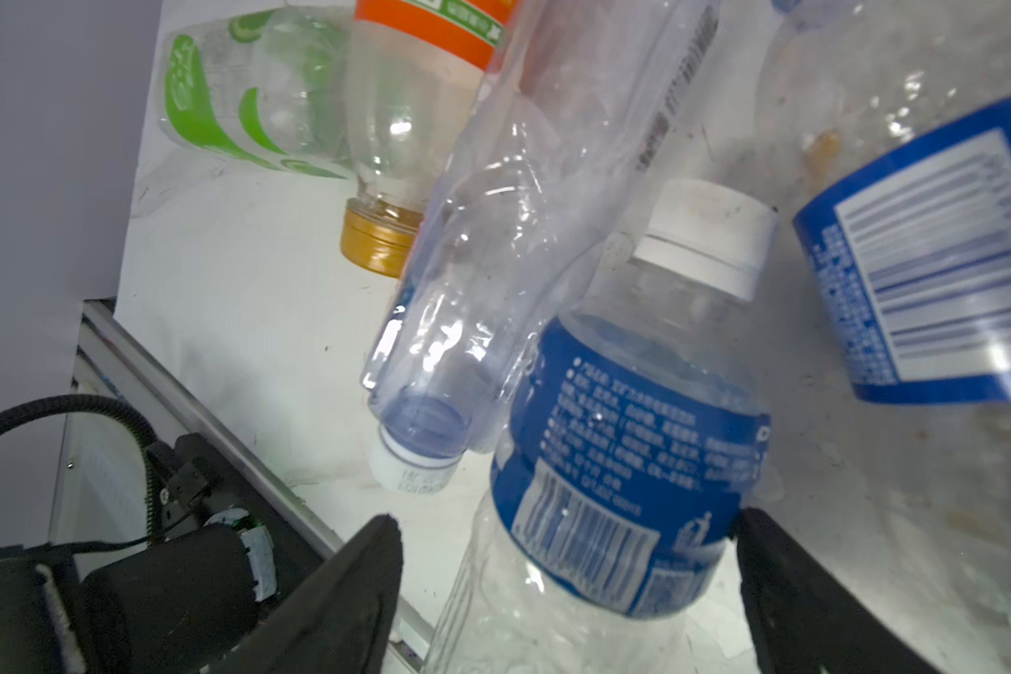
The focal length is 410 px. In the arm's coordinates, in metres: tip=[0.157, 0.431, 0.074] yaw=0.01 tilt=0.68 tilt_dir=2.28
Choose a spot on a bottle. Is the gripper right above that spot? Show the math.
Bottle: pixel (632, 450)
Going straight down, the gripper lands at: (565, 534)
Offset right in the picture ~ 0.018 m
Offset up in the picture ~ 0.022 m
Picture right, in the arm's axes = (cos(yaw), sin(yaw)) = (cos(0.01), sin(0.01)) = (1.000, 0.010)
Picture up, in the arm's axes = (-sin(yaw), cos(yaw)) = (-0.010, 1.000)
Move = offset right * picture right + offset up * picture up = 0.018 * (1.000, 0.010) + 0.022 * (-0.010, 1.000) = (0.018, 0.022) m
Target = tip + move = (0.157, 0.431) + (0.018, 0.022) = (0.175, 0.453) m
Distance to move = sqrt(0.018**2 + 0.022**2) = 0.028 m
Lined up (within 0.02 m)? 0.028 >= 0.02, so no
